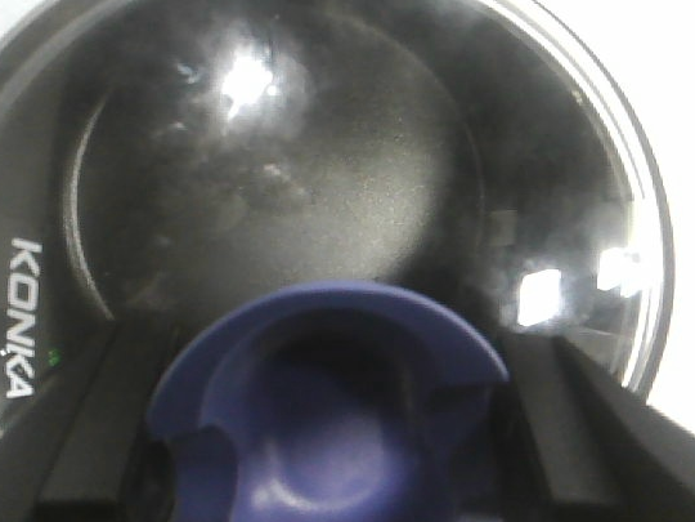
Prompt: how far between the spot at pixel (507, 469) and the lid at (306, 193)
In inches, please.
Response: 5.3 in

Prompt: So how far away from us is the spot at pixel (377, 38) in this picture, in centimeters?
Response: 19.9 cm

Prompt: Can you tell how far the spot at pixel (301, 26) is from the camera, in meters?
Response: 0.195 m

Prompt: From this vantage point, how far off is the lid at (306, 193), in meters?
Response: 0.214 m

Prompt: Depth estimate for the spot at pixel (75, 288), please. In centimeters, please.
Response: 20.0 cm

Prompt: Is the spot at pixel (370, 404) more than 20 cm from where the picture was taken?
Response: no

